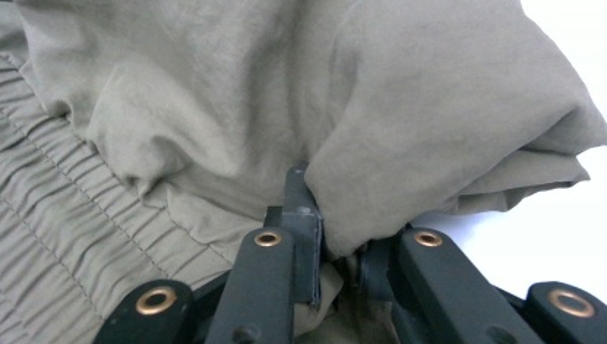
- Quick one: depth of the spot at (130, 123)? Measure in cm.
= 14.1
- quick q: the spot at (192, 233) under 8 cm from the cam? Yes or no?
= No
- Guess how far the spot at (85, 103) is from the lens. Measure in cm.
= 16.5
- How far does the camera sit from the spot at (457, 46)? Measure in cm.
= 7.2
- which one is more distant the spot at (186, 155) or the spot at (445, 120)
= spot at (186, 155)
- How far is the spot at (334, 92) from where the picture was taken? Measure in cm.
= 9.1
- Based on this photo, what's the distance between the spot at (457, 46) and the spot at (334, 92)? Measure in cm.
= 3.3
